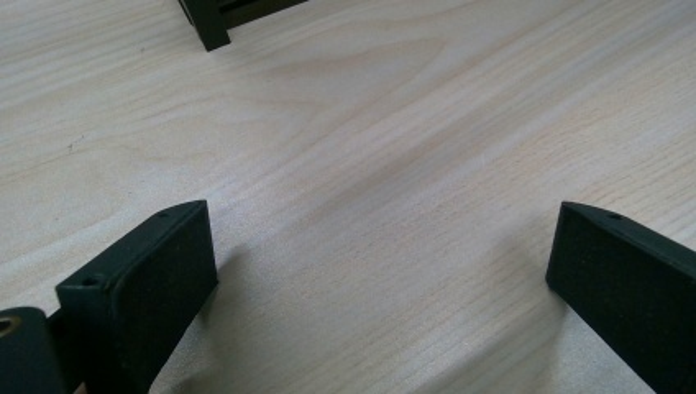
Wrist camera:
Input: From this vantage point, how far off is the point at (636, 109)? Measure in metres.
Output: That's 0.187m.
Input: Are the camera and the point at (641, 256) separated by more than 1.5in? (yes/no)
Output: yes
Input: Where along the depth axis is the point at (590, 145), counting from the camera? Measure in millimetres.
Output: It's roughly 176mm from the lens.
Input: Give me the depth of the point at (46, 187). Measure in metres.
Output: It's 0.166m away.
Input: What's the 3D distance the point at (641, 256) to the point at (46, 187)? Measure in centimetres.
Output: The distance is about 22.4cm.
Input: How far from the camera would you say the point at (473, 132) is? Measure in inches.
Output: Its depth is about 7.1in.
